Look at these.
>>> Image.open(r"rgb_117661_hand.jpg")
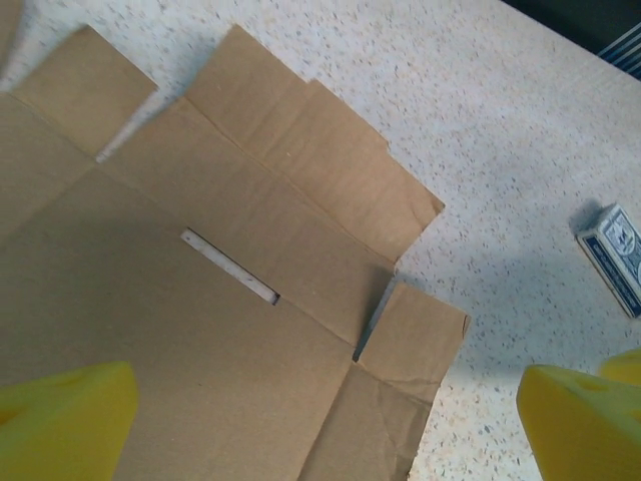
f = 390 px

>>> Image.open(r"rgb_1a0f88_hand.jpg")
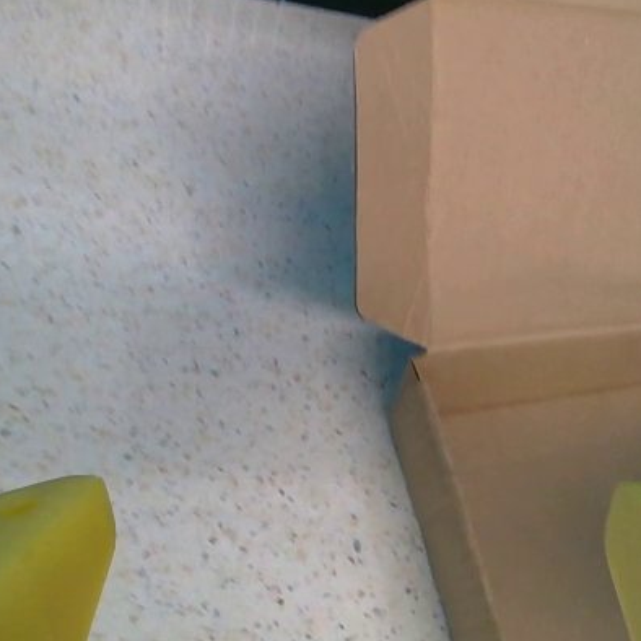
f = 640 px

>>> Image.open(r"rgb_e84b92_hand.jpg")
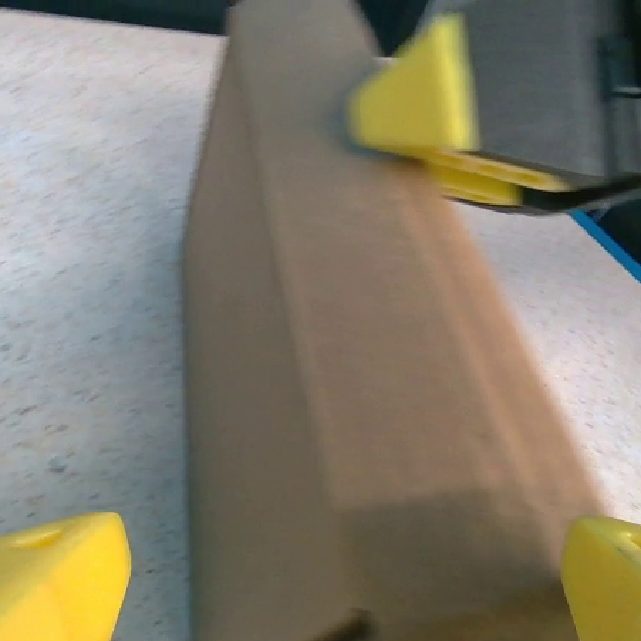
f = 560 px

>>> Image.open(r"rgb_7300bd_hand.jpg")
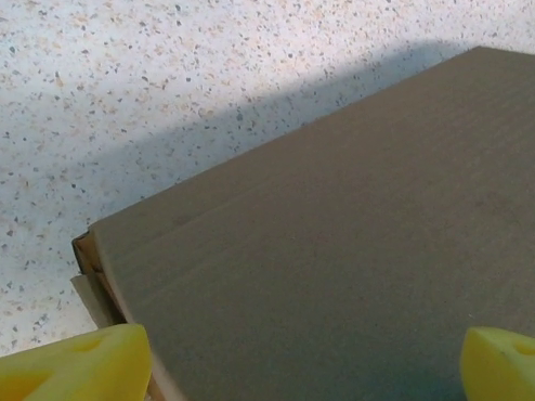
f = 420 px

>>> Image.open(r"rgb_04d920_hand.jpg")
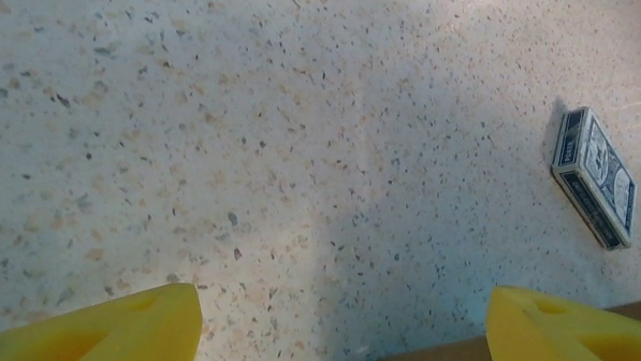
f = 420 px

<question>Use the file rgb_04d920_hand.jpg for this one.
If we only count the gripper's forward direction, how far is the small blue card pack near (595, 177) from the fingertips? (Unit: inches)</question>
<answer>Approximately 7.5 inches</answer>
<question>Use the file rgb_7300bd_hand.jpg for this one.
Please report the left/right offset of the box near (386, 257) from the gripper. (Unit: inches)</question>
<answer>1.0 inches to the right</answer>
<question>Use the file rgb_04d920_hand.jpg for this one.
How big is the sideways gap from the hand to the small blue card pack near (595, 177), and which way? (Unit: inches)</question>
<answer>7.0 inches to the right</answer>
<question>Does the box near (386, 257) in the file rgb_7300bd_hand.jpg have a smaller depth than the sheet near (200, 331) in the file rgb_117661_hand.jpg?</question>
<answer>Yep</answer>
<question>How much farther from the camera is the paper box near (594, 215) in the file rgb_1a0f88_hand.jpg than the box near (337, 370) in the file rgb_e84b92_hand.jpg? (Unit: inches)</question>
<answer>7.2 inches</answer>
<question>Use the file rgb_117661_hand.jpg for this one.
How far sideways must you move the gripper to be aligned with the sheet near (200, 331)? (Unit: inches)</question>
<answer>2.3 inches to the left</answer>
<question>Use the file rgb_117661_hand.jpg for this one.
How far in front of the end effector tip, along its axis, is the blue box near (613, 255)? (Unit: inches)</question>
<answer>Approximately 9.0 inches</answer>
